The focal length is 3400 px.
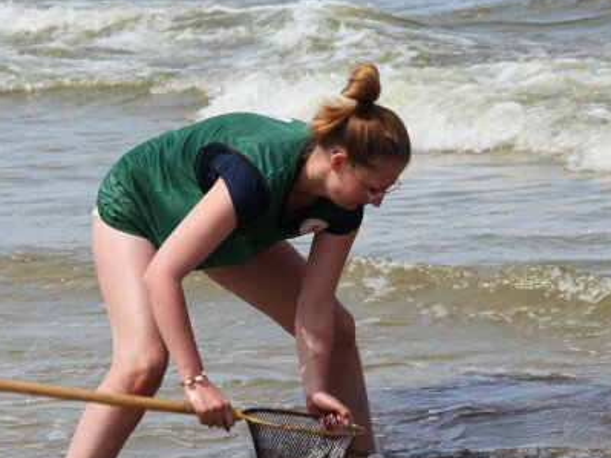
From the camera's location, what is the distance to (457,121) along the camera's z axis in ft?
71.0

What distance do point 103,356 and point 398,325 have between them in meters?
1.33

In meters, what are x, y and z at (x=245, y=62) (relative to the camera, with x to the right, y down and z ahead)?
(-0.49, -1.37, 27.90)

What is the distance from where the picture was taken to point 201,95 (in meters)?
25.6

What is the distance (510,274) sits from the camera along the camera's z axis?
46.3 ft

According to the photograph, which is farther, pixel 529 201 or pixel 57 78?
pixel 57 78

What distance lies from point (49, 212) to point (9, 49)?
13883 millimetres

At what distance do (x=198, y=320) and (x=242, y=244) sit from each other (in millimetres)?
4767

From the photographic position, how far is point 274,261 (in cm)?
977

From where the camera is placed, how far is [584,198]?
57.8ft

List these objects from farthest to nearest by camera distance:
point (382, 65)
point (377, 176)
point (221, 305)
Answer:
point (382, 65)
point (221, 305)
point (377, 176)

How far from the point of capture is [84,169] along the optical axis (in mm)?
19987

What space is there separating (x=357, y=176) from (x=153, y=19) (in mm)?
24114

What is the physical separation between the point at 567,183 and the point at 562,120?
244 centimetres

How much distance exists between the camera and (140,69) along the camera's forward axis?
27.7m

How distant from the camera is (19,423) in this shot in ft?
37.6

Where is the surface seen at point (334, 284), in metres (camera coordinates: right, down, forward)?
(0.08, 0.15, 9.41)

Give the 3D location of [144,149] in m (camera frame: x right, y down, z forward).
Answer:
(-0.45, -0.22, 9.44)

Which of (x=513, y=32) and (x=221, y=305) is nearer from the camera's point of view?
(x=221, y=305)

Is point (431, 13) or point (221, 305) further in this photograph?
point (431, 13)

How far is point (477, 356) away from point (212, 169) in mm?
4064

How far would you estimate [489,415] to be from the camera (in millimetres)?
11381

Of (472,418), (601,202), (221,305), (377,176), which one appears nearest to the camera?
(377,176)
